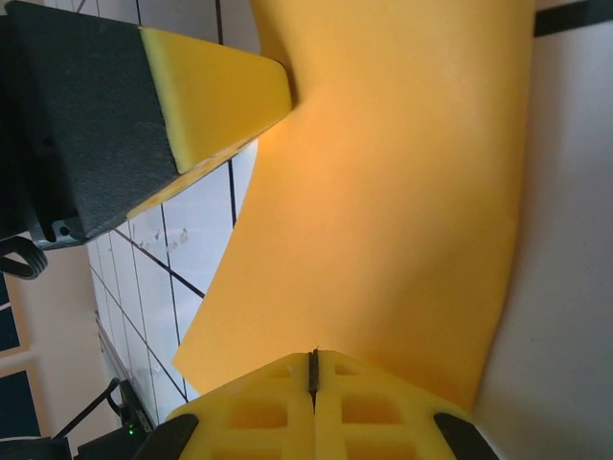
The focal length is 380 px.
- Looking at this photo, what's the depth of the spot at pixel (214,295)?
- about 187 mm
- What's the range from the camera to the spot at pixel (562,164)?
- about 62 mm
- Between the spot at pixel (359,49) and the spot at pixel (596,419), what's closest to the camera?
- the spot at pixel (596,419)
